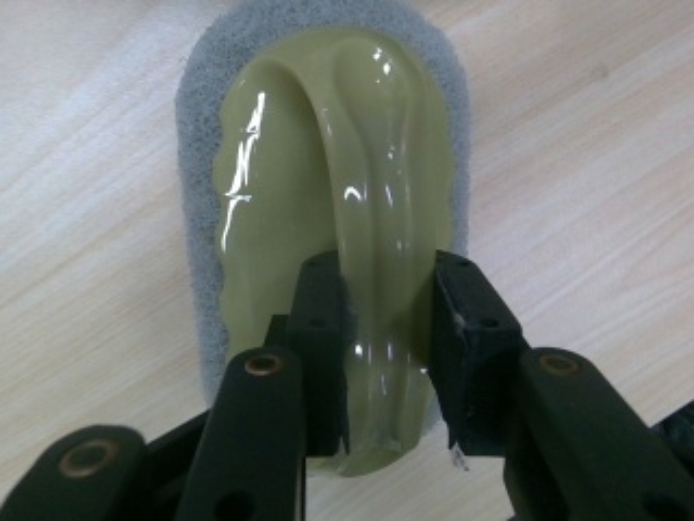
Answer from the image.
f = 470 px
Is point [660, 291] less than 40 centimeters out from the lens?
Answer: yes
Find the real distance, not the image one, between point [471, 350] and point [213, 424]. Answer in cm. Leave out the unit.
Answer: 4.1
Give the pixel coordinates of a green handle.
Answer: [369, 163]
